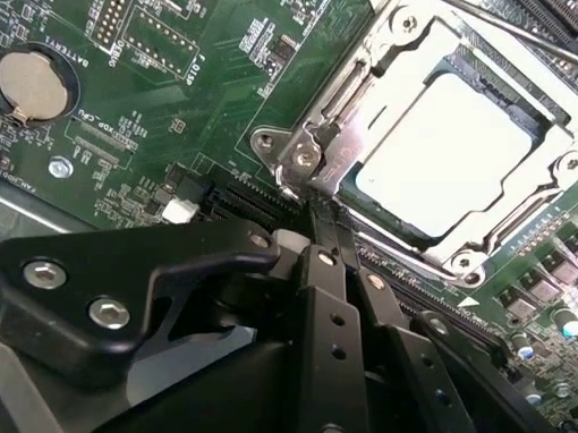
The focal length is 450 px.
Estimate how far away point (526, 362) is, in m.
0.197
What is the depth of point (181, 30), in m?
0.126
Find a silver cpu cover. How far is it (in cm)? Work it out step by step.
Location: (451, 167)
Edges: (364, 228), (527, 49)
Apparent size = sqrt((527 - 364)^2 + (228 - 49)^2) = 242 px
Actual size: about 7.0 cm
Depth = focal length * actual size / apparent size = 450 * 7.0 / 242 = 13.0 cm
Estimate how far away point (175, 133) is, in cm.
14.3
